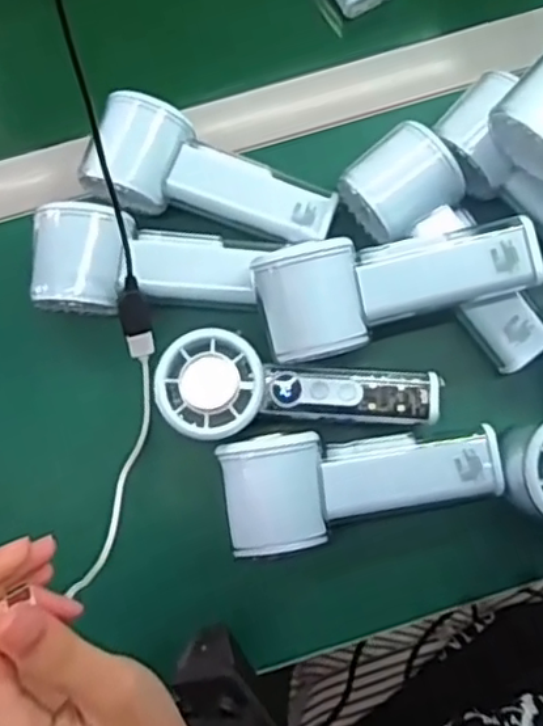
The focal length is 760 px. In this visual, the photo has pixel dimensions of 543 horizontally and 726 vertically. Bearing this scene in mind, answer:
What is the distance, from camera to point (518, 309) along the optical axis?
1.432 ft

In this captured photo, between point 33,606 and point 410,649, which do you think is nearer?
point 33,606

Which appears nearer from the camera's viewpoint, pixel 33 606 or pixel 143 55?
pixel 33 606

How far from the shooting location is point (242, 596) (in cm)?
46.9

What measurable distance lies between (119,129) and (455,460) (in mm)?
269

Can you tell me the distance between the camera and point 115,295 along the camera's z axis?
0.440 metres

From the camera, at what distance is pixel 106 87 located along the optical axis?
84.2cm

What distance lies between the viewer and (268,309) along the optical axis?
41.2cm

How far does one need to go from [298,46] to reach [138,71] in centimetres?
18.6

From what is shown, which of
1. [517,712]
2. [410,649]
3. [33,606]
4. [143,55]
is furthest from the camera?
[143,55]

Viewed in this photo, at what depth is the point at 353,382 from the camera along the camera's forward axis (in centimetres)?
42.9

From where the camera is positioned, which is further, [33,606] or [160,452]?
[160,452]

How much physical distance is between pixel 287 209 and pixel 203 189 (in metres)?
0.052

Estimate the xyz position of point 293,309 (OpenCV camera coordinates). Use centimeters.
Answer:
(1.2, -3.0, 40.6)

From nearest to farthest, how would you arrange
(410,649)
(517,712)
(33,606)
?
(33,606), (517,712), (410,649)

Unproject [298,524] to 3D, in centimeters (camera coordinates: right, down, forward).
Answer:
(1.5, 8.2, 42.4)

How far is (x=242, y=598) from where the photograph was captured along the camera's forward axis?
469 mm

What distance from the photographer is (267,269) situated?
0.406 meters

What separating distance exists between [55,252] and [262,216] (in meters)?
0.121

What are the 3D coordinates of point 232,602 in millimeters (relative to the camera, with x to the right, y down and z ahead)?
(-22, 133, 469)

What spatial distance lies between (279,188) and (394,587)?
0.242m

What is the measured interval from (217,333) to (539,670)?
32.6 cm

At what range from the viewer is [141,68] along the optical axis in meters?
0.834
